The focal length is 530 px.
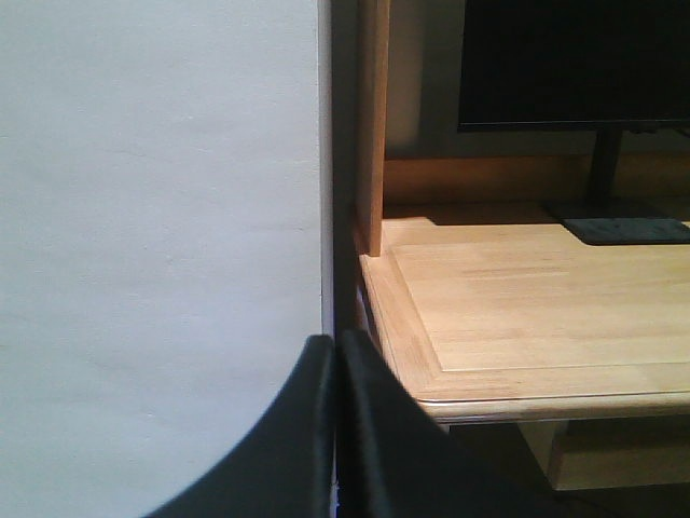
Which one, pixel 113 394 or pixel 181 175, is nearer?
pixel 181 175

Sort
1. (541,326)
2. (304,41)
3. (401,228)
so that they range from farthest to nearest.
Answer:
(401,228) → (304,41) → (541,326)

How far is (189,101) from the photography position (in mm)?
656

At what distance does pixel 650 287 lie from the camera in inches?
25.34

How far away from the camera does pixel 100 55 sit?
632 millimetres

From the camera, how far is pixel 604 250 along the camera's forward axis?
74.8 centimetres

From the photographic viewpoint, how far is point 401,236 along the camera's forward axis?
811mm

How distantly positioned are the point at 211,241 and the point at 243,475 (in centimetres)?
67.6

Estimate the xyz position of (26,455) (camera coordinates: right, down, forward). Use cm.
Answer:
(-48.0, 34.6, 84.0)

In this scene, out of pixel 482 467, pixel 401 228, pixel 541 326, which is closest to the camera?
pixel 482 467

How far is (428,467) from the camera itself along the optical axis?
0.226ft

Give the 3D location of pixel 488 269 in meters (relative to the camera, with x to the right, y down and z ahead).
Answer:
(0.205, 0.045, 0.699)

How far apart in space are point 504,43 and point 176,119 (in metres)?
0.439

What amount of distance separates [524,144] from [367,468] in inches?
37.63

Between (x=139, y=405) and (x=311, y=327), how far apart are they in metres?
0.292

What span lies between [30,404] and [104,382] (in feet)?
0.391

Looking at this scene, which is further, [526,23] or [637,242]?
[637,242]

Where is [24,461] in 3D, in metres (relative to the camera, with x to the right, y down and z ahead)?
(-0.485, 0.356, 0.843)

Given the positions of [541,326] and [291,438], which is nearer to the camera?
[291,438]

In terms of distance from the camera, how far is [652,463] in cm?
50.1

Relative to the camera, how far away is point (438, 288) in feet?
2.128

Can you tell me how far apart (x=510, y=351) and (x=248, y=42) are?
451 millimetres

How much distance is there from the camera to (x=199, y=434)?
2.758 feet
